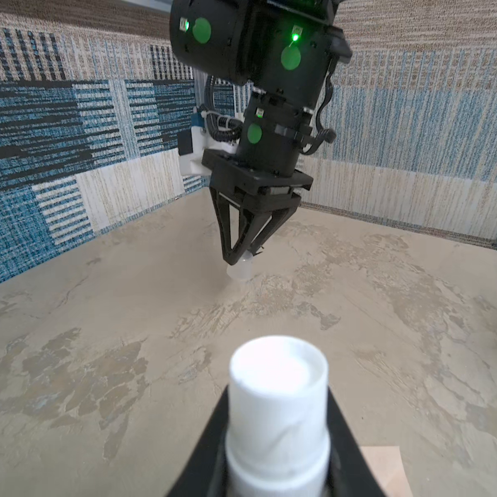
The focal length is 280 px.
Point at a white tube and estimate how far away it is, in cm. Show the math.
Location: (278, 435)
Opposite edges: (229, 416), (325, 416)
Apparent span = 325 - 229 = 96 px
Real span ≈ 2.1 cm
Distance = focal length * real span / apparent span = 280 * 2.1 / 96 = 6.1 cm
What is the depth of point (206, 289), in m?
0.407
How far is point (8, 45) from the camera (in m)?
0.401
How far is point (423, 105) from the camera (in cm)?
53.1
